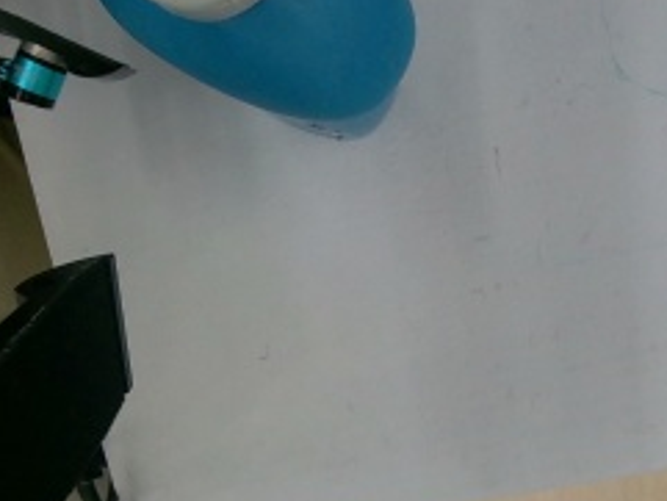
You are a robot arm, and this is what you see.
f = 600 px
In this image, the depth of the spot at (383,139) is roughly three hundred two millimetres.
Given the spot at (76,294) and the spot at (463,491), the farther one from the lens is the spot at (463,491).
The z-distance from the camera to the spot at (134,84) is three hundred four millimetres.
From the viewpoint of this photo, the spot at (4,386) is sixty-seven millimetres away.
The spot at (347,483) is at a depth of three hundred thirty millimetres.
